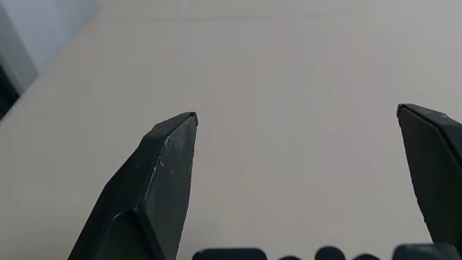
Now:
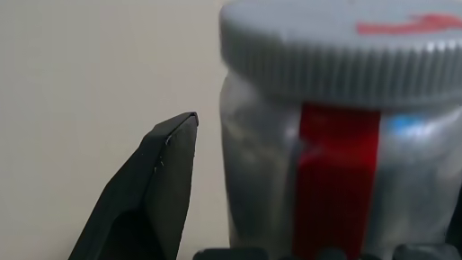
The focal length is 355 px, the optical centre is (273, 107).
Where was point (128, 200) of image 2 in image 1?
on the gripper
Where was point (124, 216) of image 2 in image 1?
on the gripper
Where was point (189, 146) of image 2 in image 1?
on the gripper
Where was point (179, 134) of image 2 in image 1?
on the gripper
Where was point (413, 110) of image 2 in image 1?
moved
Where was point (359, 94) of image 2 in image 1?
moved
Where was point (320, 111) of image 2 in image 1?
moved
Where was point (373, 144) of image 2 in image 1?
out of view
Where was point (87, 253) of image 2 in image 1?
on the gripper
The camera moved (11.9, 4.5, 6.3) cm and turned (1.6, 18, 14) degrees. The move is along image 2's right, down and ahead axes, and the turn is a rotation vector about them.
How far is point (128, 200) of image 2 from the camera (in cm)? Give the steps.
Same point in image 1: it moves with the camera, so can't triangulate
Depth by eye ~ 7.8 cm
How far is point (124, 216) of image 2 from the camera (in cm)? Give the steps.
Same point in image 1: it moves with the camera, so can't triangulate
Depth by eye ~ 7.6 cm
